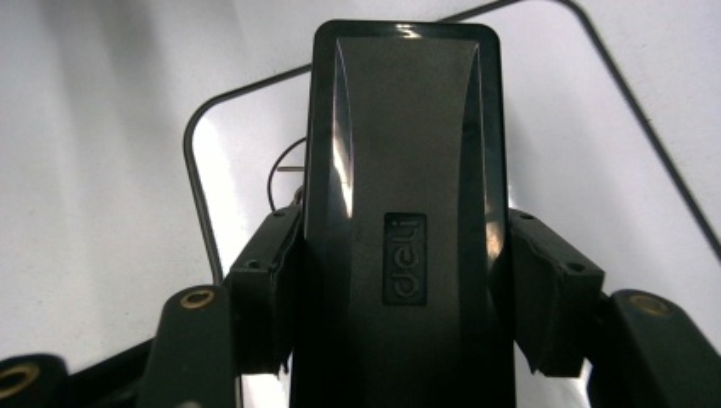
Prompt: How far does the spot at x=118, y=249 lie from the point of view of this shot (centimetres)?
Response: 14 centimetres or so.

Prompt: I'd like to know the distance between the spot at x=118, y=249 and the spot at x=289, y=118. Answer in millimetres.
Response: They're about 80 millimetres apart.

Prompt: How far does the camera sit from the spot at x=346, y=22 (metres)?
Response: 0.09 metres, roughly.

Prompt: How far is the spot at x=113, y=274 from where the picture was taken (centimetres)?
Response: The spot at x=113, y=274 sits about 13 centimetres away.

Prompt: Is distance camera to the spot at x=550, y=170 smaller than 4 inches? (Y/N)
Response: N.

